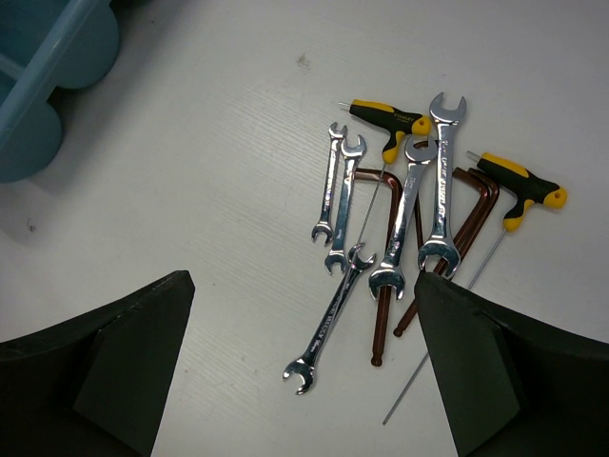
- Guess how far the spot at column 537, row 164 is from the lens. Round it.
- 33 cm
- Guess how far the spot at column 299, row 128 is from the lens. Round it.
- 38 cm
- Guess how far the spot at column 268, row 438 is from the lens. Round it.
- 34 cm
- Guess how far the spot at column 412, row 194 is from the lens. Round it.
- 34 cm
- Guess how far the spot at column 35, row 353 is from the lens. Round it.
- 7 cm
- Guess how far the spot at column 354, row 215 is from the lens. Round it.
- 36 cm
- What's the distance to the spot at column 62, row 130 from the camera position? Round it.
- 43 cm
